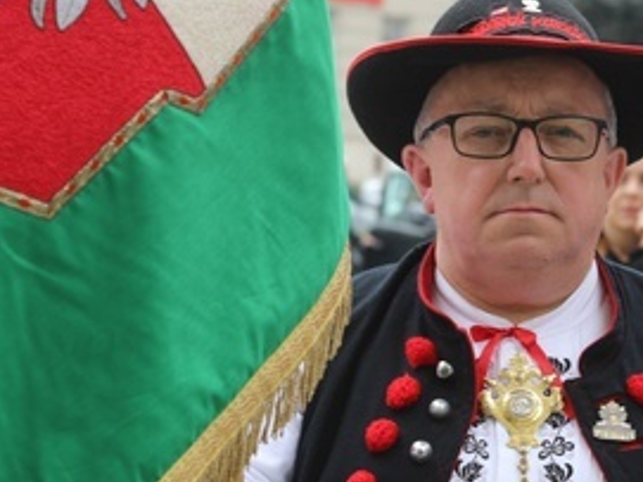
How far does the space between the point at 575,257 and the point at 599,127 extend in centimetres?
22

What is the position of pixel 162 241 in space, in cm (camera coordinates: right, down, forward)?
(-21, 0, 294)

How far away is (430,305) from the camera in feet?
12.2

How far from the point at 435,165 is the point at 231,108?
72 centimetres

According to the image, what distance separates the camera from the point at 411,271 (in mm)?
3882

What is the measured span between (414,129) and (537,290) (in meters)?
0.41

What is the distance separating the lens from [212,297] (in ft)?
9.79

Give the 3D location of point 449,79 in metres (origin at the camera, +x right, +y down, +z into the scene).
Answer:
(0.21, -0.26, 3.68)

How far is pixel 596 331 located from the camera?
3.71 metres

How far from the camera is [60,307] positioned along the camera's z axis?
291 centimetres

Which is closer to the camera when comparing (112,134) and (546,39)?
(112,134)

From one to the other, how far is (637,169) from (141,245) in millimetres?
5334

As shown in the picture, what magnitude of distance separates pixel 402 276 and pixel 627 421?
1.69 feet

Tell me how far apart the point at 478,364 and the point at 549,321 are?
157 millimetres

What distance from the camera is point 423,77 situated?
12.2ft

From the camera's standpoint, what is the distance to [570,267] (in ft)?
11.9

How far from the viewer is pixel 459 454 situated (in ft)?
11.6

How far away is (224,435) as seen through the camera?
3.00 metres

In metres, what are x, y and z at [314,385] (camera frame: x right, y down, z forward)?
(-0.01, 0.20, 3.14)
